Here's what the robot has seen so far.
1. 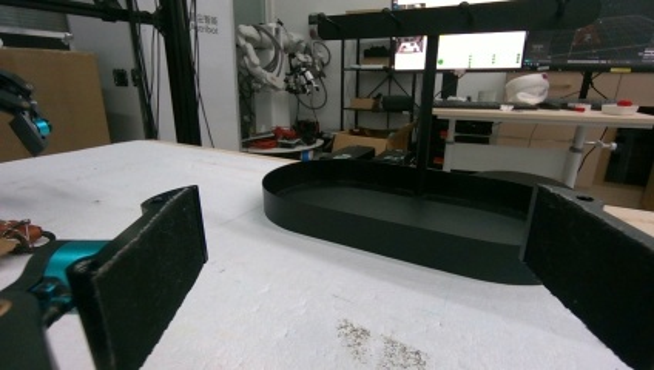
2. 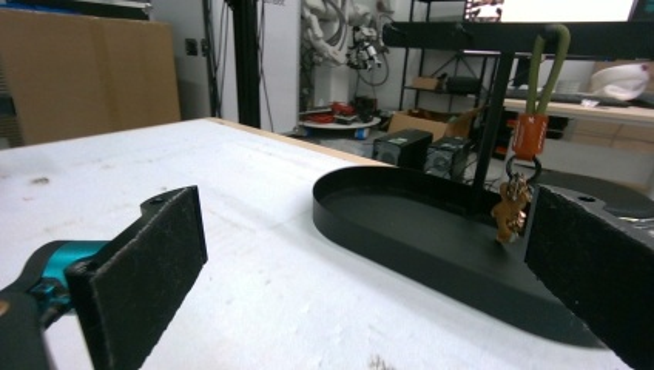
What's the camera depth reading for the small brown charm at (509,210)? 30.2 cm
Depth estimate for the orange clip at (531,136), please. 25.5 cm
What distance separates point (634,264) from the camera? 6.1 cm
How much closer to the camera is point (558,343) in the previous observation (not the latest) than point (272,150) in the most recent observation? 38.9 cm
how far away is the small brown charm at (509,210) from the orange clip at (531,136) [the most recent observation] 7.7 cm
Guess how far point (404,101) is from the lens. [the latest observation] 334.0 cm
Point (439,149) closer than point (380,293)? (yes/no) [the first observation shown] no
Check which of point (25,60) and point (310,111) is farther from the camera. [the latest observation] point (310,111)
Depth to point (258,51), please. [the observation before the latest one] 278.2 cm
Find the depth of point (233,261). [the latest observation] 27.3 cm
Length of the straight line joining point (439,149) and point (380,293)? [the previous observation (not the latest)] 245.0 cm
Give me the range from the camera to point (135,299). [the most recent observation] 6.2 cm
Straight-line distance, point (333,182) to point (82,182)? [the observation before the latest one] 32.5 cm
